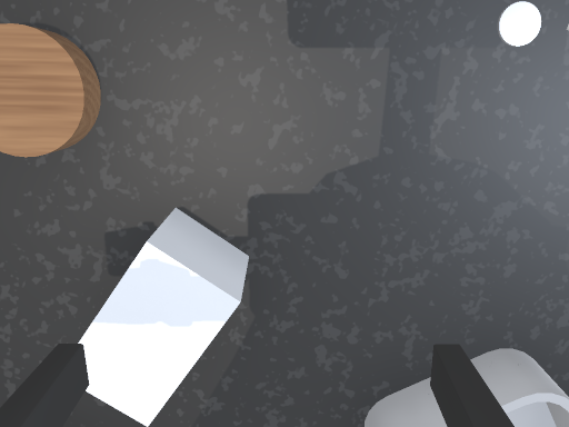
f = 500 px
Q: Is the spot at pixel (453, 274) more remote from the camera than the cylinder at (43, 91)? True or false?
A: true
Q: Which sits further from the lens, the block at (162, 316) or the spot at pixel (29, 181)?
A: spot at pixel (29, 181)
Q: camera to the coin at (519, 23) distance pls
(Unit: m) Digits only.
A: 0.229
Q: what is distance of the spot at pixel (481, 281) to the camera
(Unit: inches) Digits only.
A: 10.3
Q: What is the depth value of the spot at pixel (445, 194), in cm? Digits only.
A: 25.0
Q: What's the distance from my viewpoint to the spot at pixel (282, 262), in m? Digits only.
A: 0.259
